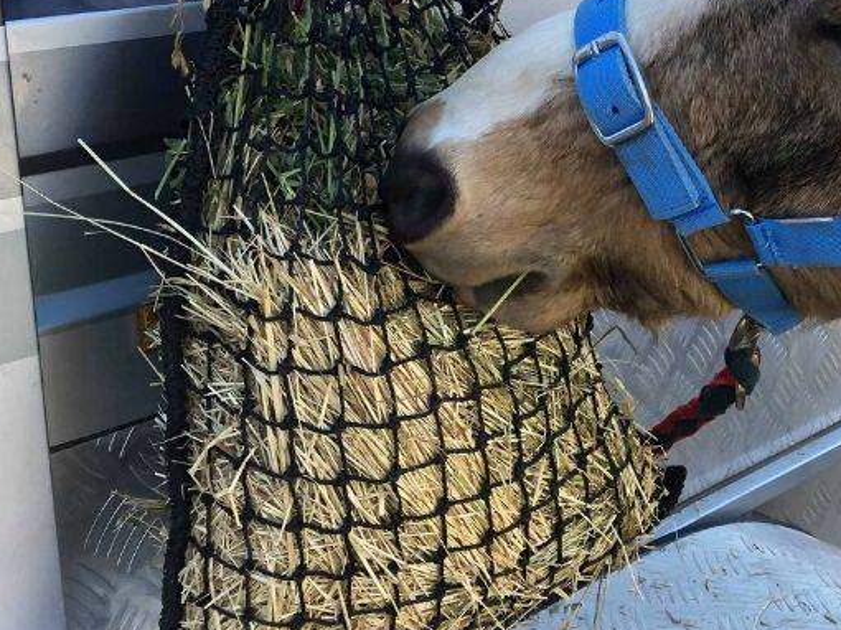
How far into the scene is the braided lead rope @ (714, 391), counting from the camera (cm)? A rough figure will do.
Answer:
147
